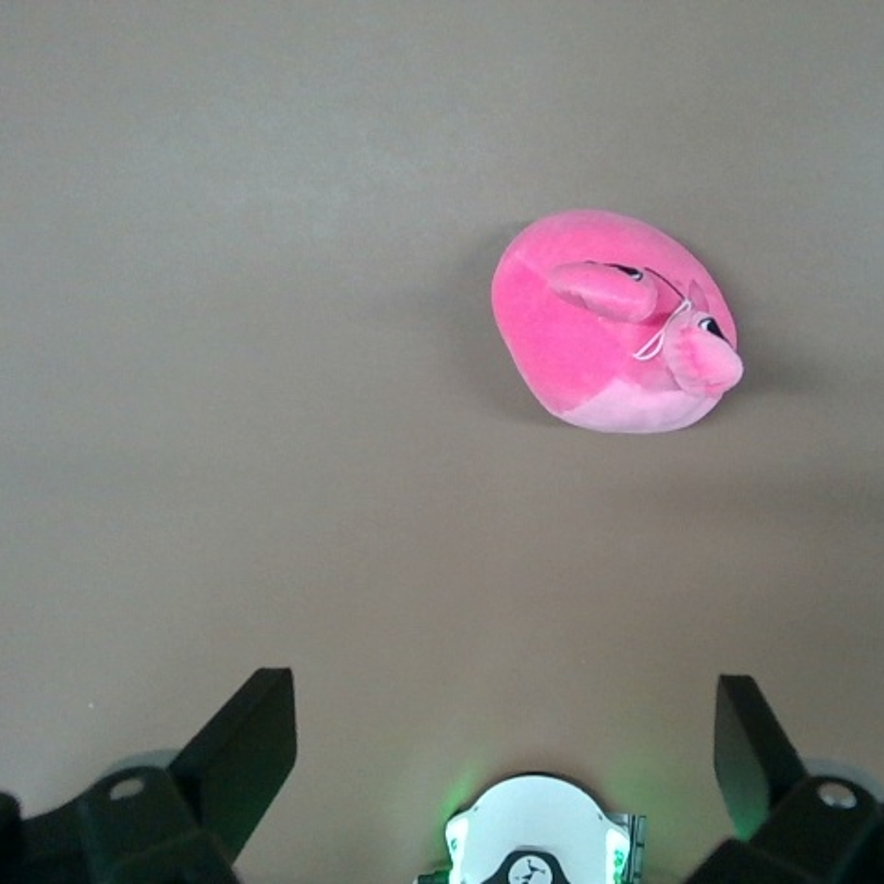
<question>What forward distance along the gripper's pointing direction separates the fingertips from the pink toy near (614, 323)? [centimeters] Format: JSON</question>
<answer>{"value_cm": 27.3}</answer>
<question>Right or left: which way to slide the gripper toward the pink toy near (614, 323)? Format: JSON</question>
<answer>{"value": "right"}</answer>
